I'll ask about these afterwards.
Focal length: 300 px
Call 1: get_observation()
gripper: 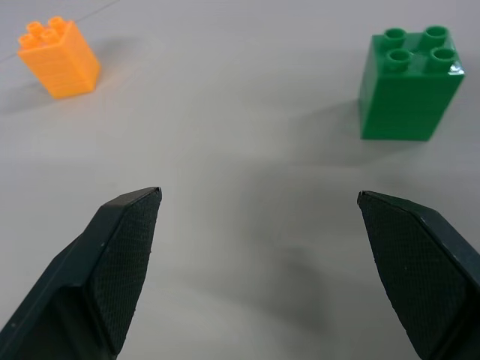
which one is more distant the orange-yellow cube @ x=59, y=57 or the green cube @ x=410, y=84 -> the orange-yellow cube
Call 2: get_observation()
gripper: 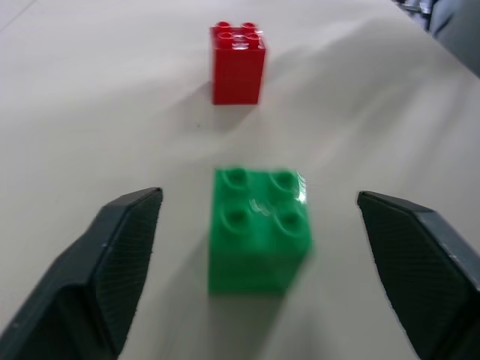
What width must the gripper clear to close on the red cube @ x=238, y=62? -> 31 millimetres
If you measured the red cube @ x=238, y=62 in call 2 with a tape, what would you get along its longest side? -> 48 millimetres
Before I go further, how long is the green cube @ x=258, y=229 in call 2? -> 46 millimetres
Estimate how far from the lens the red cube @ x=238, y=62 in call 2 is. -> 177 millimetres
